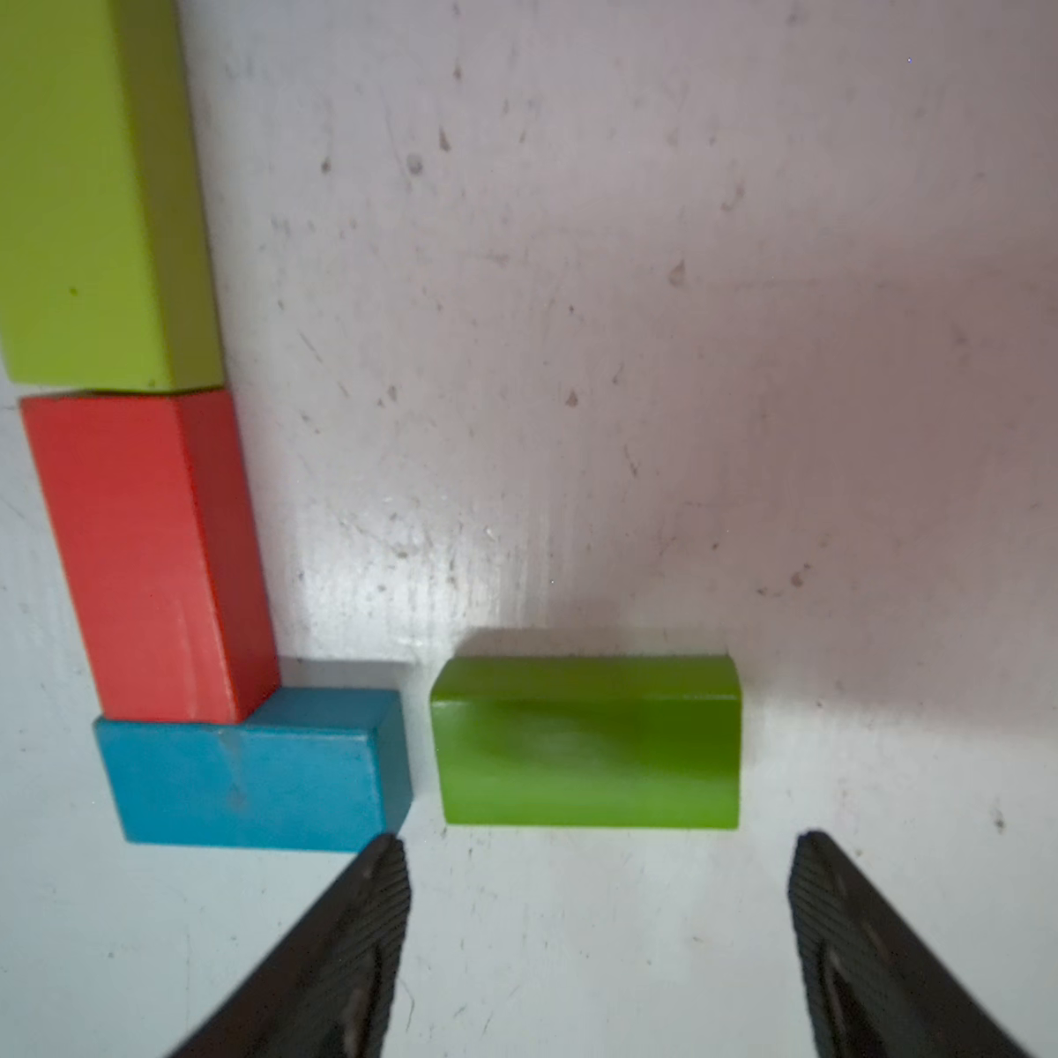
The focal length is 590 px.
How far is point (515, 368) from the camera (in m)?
0.109
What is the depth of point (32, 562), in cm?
12.7
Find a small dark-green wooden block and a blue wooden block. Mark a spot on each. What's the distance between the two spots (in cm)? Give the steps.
Small dark-green wooden block: at (584, 742), depth ≈ 11.4 cm
Blue wooden block: at (245, 779), depth ≈ 12.4 cm
Offset across the image ≈ 7.2 cm
Depth offset = 12.4 − 11.4 = 1.0 cm
Distance = √(offset across the image² + depth offset²) = √(7.2² + 1.0²) = 7.3 cm
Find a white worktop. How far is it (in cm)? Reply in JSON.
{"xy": [979, 365], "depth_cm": 10.5}
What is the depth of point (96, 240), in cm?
9.5
